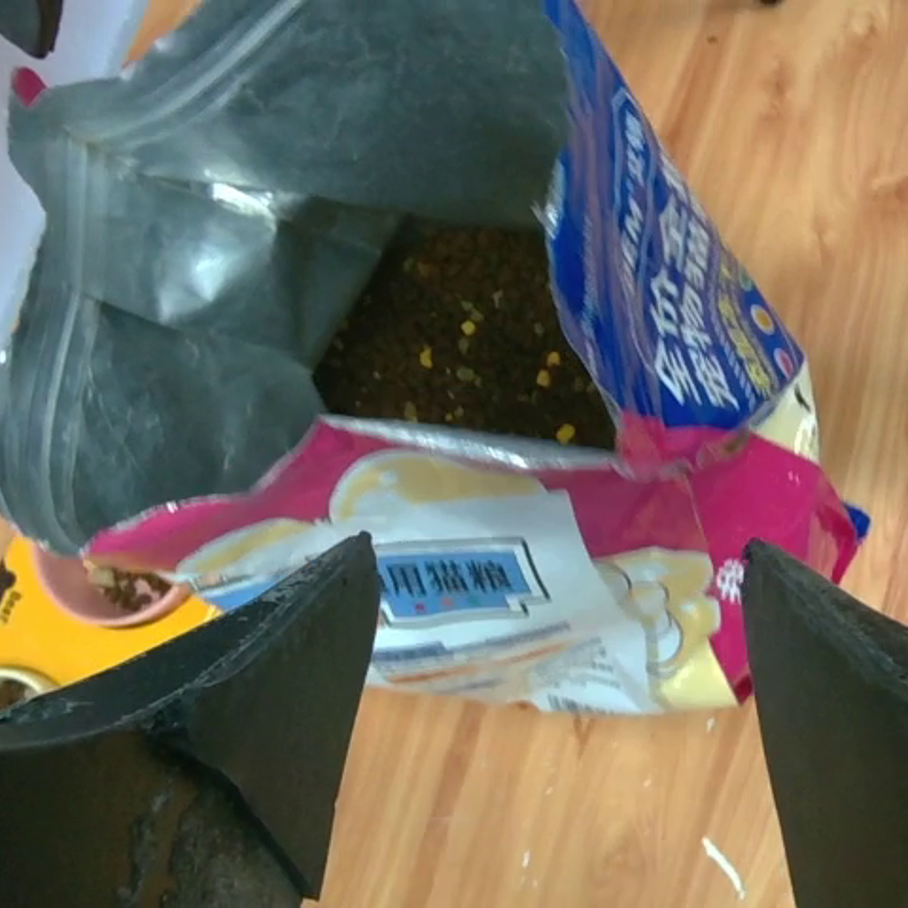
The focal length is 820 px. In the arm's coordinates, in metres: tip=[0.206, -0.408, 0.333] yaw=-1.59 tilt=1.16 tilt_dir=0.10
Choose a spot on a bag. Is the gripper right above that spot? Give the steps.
Bag: pixel (314, 123)
Spot straight below the gripper: (713, 636)
Gap right in the image ≈ -0.087 m
Gap up in the image ≈ 0.137 m
Image right, in the arm's axes = (cos(yaw), sin(yaw)) = (cos(-1.59), sin(-1.59)) = (-0.019, -1.000)
Image up, in the arm's axes = (-sin(yaw), cos(yaw)) = (1.000, -0.019)
Move = gap right × image right + gap up × image up = -0.087 × (-0.019, -1.000) + 0.137 × (1.000, -0.019) = (0.139, 0.084) m
Target = tip + move = (0.206, -0.408) + (0.139, 0.084) = (0.345, -0.324) m
Length of the move = √(0.139² + 0.084²) = 0.162 m
Lined up (within 0.02 m)? 0.162 ≥ 0.02, so no
